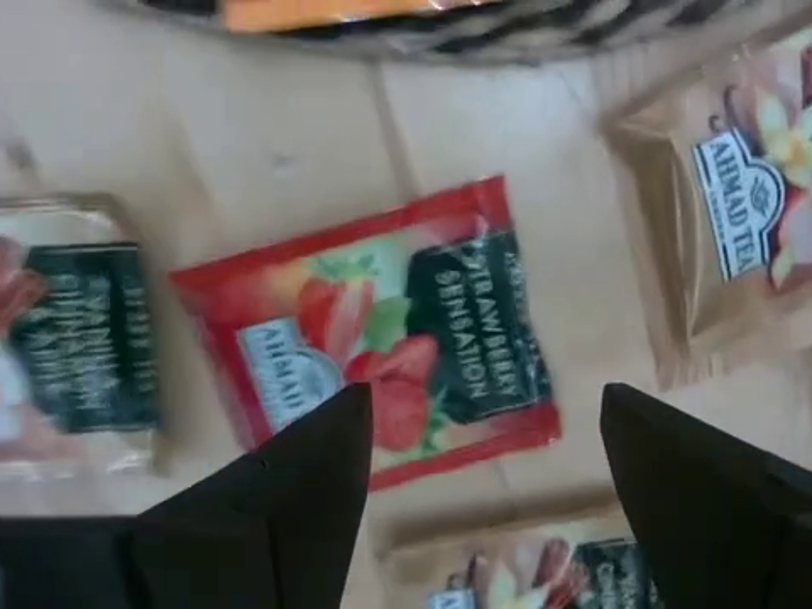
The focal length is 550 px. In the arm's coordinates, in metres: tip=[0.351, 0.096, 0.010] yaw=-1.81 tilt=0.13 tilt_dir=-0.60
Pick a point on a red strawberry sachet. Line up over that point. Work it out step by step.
Red strawberry sachet: pixel (379, 301)
Spot straight below the gripper: (477, 364)
Offset right in the picture ≈ -0.022 m
Offset up in the picture ≈ 0.016 m
Picture right, in the arm's axes = (cos(yaw), sin(yaw)) = (cos(-1.81), sin(-1.81)) = (-0.237, -0.972)
Picture up, in the arm's axes = (-sin(yaw), cos(yaw)) = (0.972, -0.237)
Move = offset right · picture right + offset up · picture up = -0.022 · (-0.237, -0.972) + 0.016 · (0.972, -0.237) = (0.021, 0.018) m
Target = tip + move = (0.351, 0.096) + (0.021, 0.018) = (0.372, 0.114) m
Length of the move = √(0.021² + 0.018²) = 0.028 m
Lined up before the move (within 0.02 m)? 0.028 ≥ 0.02, so no
